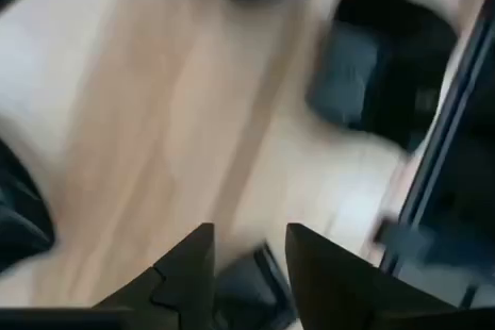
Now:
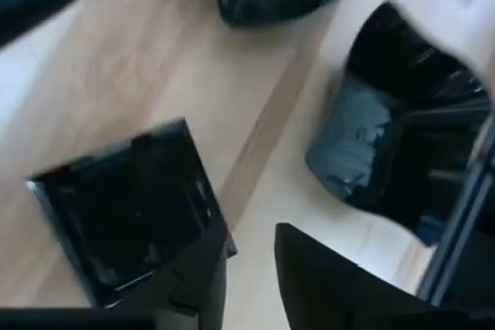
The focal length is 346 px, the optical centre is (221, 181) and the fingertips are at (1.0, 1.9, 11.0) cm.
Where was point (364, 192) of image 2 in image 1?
[358, 117]
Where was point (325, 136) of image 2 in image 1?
[319, 78]
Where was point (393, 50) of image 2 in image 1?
out of view
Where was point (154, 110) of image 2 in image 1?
[178, 81]
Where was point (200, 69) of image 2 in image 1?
[213, 40]
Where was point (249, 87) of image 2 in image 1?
[253, 49]
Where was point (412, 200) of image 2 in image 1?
[400, 120]
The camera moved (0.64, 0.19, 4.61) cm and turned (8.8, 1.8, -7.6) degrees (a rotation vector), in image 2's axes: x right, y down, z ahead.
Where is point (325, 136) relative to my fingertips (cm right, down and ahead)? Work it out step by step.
In image 1: (319, 78)
Lens distortion: small, but there's too little parallax to triangulate reliably
Depth by eye ≈ 15.1 cm
Right of the camera = (x - centre x) · depth / focal length = (325 - 221) · 15.1 / 346 = 4.5 cm
Down from the camera = (y - centre y) · depth / focal length = (136 - 181) · 15.1 / 346 = -2.0 cm
From the fingertips = (right, down, depth) - fingertips = (4.5, -2.0, 15.1) - (1.0, 1.9, 11.0) = (3.5, -3.9, 4.1) cm
Would the fingertips close on that exact spot? no
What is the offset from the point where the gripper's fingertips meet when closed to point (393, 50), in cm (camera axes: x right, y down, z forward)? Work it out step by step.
In image 1: out of view, so can't triangulate
Depth by eye ≈ 16.0 cm
Right of the camera = (x - centre x) · depth / focal length = (393 - 221) · 16.0 / 346 = 8.0 cm
Down from the camera = (y - centre y) · depth / focal length = (50 - 181) · 16.0 / 346 = -6.1 cm
From the fingertips = (right, down, depth) - fingertips = (8.0, -6.1, 16.0) - (1.0, 1.9, 11.0) = (7.0, -8.0, 5.0) cm
Would the fingertips close on that exact spot? no
